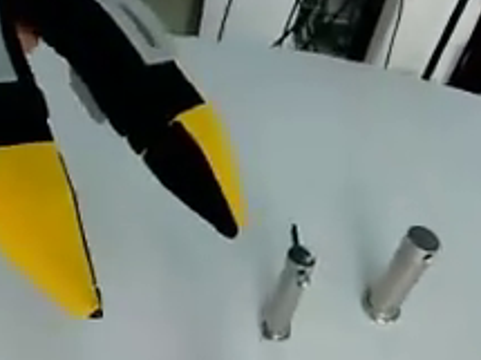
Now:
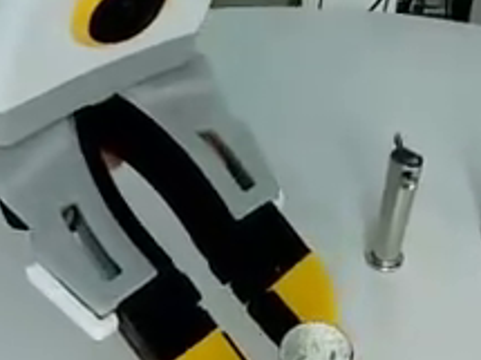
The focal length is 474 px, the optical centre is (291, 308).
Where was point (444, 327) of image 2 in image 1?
out of view
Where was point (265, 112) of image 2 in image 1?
hidden
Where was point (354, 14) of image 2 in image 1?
[259, 51]
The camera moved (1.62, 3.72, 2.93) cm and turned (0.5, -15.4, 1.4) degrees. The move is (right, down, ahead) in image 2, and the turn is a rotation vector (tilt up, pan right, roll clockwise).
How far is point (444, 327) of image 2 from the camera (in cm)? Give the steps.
In image 1: out of view, so can't triangulate
Estimated depth ≈ 20.9 cm
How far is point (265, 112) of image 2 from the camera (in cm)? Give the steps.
In image 1: hidden, so can't triangulate
Estimated depth ≈ 31.3 cm
